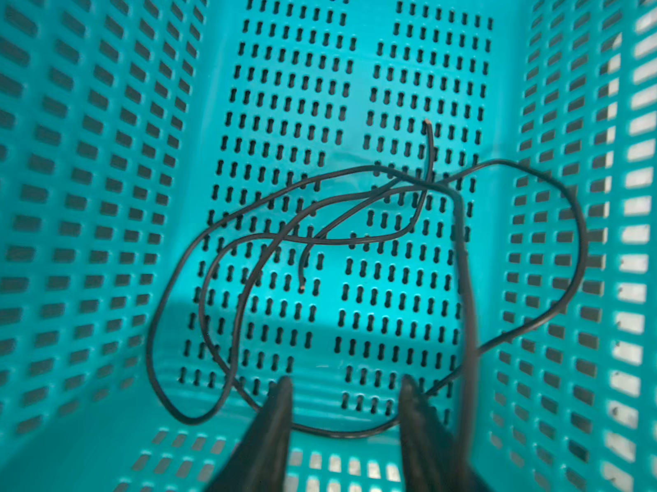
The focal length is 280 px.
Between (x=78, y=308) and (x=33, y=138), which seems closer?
(x=33, y=138)

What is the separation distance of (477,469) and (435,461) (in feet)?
0.397

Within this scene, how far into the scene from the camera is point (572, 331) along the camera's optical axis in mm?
117

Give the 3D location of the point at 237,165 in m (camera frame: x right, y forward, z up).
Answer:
(-0.058, 0.180, 0.049)

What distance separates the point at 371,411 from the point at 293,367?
0.180ft

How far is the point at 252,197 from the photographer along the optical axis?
176 millimetres

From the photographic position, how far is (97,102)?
12.3 cm

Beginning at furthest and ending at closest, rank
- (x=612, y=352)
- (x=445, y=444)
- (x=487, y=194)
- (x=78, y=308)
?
(x=487, y=194) > (x=78, y=308) > (x=612, y=352) > (x=445, y=444)

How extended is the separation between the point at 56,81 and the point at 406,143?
16.8 cm

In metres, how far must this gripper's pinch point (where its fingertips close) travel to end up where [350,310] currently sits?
0.077

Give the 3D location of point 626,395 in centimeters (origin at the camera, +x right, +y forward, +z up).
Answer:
(10.8, 9.6, -5.1)

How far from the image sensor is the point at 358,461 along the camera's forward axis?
0.155 metres

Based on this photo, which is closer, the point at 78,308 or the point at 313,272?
the point at 78,308

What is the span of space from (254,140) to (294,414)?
0.526 feet

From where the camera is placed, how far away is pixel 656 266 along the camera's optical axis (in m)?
0.091

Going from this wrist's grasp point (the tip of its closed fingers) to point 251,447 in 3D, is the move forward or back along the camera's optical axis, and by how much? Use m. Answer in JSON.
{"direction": "back", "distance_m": 0.028}

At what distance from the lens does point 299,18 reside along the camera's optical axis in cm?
18.0

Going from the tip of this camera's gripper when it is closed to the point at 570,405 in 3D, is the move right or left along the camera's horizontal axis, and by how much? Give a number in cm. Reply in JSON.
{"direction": "right", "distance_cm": 9.9}

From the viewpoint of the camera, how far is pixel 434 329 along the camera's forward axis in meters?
0.169

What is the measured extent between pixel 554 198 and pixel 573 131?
0.105 feet

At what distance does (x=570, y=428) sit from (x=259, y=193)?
0.191 meters

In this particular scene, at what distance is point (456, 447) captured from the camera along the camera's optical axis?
0.063m

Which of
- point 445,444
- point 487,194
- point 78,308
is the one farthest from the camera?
point 487,194

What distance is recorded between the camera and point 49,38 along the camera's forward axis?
104mm

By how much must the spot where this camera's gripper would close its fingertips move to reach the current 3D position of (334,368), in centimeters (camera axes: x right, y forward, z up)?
(-0.1, 7.5, -2.2)

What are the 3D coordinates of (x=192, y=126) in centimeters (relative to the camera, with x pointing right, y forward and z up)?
(-8.3, 17.2, 6.9)

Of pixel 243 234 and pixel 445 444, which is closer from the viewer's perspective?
pixel 445 444
